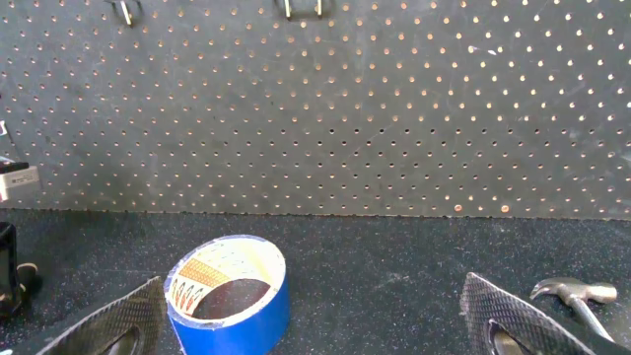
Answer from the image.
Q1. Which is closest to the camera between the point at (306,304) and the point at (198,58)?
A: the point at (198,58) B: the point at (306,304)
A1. B

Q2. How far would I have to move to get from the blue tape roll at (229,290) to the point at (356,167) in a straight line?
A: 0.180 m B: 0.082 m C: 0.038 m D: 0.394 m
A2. A

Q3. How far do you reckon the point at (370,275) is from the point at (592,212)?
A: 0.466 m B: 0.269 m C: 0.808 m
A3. B

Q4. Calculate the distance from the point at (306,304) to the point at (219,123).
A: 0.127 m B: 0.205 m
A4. B

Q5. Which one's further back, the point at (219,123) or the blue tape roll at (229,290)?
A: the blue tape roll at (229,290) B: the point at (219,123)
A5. B

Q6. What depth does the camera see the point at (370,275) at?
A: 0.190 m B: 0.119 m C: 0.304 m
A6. C

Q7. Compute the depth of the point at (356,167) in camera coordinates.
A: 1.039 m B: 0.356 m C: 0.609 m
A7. B

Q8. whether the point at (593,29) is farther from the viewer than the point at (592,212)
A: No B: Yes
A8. A

